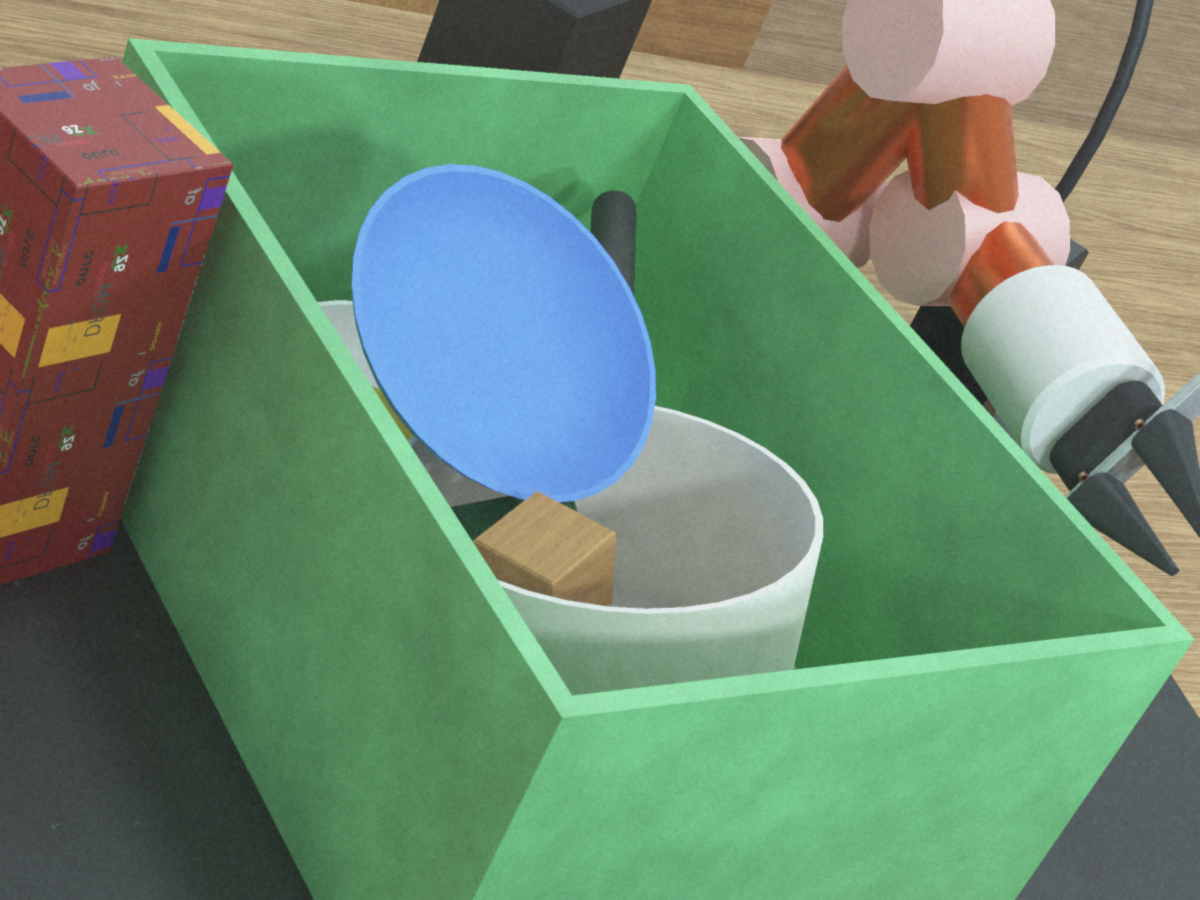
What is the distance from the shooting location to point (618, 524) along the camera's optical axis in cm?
96.4

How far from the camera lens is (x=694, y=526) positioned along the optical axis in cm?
95.1

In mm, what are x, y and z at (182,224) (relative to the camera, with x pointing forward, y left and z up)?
(833, 156, 84)

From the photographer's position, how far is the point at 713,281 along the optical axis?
108.6 cm

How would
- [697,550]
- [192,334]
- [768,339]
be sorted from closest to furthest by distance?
1. [192,334]
2. [697,550]
3. [768,339]

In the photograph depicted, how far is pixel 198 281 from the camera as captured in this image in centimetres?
88.8

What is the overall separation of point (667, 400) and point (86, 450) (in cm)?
33.8

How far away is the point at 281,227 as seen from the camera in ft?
3.39

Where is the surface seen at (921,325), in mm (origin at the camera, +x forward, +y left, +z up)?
(1209, -175, 68)

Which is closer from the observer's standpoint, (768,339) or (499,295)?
(499,295)

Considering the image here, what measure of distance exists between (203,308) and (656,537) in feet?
0.72

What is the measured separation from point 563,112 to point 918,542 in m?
0.27

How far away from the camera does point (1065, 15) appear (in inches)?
195.42

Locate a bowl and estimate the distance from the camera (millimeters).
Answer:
(502, 333), 927 millimeters

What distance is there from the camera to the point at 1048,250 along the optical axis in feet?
3.61

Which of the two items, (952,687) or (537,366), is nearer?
(952,687)

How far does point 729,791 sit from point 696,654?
60 mm

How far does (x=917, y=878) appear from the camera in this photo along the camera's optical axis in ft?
2.91
